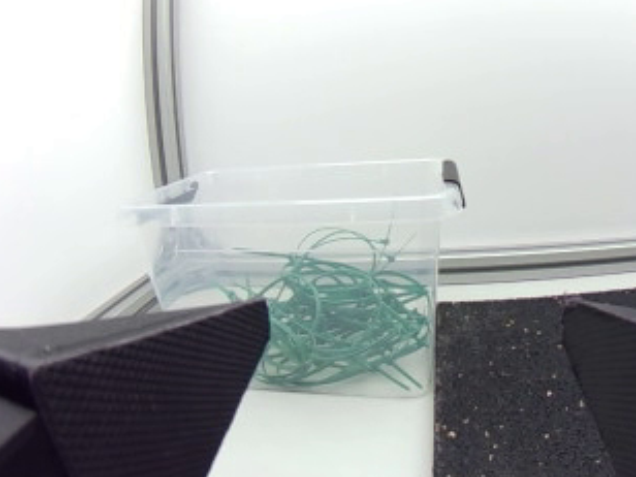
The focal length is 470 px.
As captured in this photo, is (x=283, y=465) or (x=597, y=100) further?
(x=597, y=100)

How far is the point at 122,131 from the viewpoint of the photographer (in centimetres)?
57.3

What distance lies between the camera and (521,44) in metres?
0.517

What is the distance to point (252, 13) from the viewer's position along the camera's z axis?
58.8 centimetres

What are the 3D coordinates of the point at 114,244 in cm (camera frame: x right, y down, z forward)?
(-26.2, 1.3, 56.1)

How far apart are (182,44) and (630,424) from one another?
693mm

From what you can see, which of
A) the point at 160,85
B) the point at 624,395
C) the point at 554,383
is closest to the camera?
the point at 624,395

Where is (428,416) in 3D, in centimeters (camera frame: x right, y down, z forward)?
(8.2, 14.3, 34.6)

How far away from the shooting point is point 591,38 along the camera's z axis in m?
0.489

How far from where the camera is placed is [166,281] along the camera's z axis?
39.7 cm

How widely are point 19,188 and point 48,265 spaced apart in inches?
3.41

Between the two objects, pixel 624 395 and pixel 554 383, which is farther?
pixel 554 383

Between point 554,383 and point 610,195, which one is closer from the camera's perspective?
point 554,383

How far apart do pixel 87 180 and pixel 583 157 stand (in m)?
0.629

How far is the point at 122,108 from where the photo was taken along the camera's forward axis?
0.569 m

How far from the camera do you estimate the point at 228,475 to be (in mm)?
305

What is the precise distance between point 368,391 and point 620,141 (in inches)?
18.24

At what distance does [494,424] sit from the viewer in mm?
304

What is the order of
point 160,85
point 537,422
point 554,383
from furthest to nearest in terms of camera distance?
point 160,85 > point 554,383 > point 537,422

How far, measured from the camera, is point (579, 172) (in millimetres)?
548

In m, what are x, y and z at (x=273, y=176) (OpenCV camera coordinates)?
(-0.049, -0.066, 0.508)

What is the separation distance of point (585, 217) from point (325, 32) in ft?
1.431

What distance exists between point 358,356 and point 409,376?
4.6 cm
